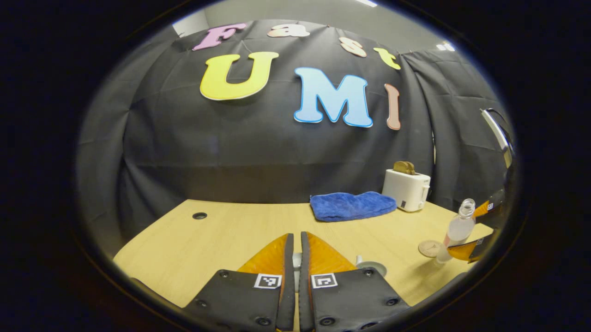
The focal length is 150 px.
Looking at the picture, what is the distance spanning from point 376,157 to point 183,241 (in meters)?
0.834

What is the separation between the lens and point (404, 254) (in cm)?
22.8

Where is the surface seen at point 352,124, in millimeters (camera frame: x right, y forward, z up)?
(252, 582, 233)

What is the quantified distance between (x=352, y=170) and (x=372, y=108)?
0.366m

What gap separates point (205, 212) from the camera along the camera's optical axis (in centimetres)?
46.4

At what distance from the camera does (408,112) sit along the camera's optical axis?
63.2 cm

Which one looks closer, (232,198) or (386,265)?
(386,265)

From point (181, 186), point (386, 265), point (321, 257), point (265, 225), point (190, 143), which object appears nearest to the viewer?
point (321, 257)

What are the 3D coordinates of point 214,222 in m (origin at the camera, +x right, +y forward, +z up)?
(-0.261, 0.399, -0.190)

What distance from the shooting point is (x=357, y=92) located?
562 millimetres

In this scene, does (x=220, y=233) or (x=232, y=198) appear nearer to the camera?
(x=220, y=233)

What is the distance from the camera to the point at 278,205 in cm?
58.9

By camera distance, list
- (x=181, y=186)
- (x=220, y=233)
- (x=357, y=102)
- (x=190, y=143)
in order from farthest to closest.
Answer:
1. (x=357, y=102)
2. (x=181, y=186)
3. (x=190, y=143)
4. (x=220, y=233)

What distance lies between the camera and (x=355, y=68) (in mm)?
553

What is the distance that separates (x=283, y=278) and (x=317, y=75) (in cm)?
74.2

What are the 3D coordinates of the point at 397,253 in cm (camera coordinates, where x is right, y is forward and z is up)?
(25.3, 24.1, -23.0)

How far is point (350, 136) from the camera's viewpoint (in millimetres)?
593

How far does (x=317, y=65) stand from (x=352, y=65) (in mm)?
221

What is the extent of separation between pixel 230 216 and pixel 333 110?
0.623m

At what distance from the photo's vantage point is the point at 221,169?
0.526 metres

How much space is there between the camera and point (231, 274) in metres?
0.059

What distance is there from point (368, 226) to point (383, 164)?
399 millimetres

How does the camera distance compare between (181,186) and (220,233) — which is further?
(181,186)
